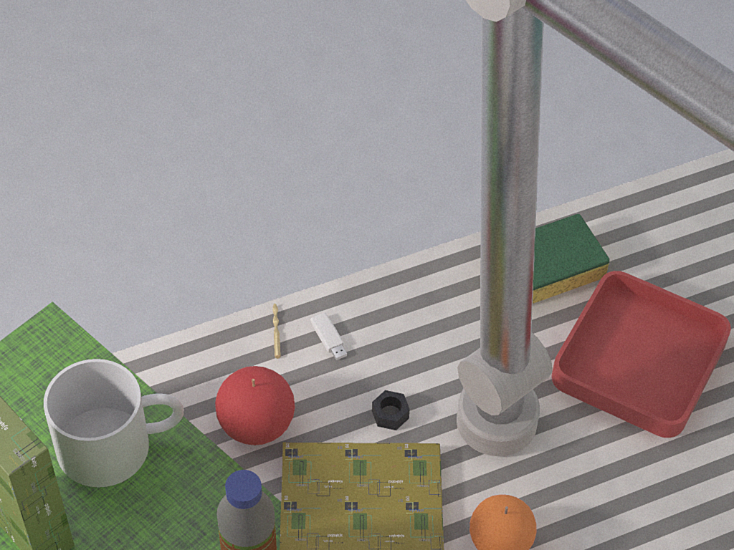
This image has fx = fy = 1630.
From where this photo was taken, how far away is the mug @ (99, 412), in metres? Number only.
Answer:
1.57
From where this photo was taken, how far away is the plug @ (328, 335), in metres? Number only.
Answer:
1.62
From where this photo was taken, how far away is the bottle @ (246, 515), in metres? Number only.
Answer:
1.36
